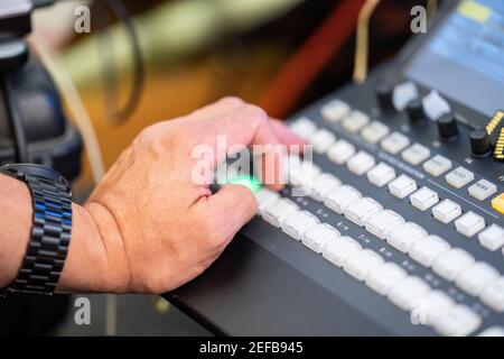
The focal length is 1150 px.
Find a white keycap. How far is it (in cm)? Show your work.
Pixel: (458, 322)
Edges: (435, 327), (481, 318)
Size in pixels = sqrt((481 - 435)^2 + (327 - 318)^2) = 47 px
True size: about 2.0 cm
Depth = focal length * true size / size in pixels = 1150 * 2.0 / 47 = 48.9 cm
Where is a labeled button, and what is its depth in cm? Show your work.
Pixel: (483, 190)
Edges: (468, 191), (496, 187)
Size in pixels = sqrt((496 - 468)^2 + (191 - 187)^2) = 28 px
True size: about 1.3 cm
Depth = focal length * true size / size in pixels = 1150 * 1.3 / 28 = 53.4 cm
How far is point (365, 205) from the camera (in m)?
0.541
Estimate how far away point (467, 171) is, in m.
0.551
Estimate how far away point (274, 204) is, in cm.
55.6
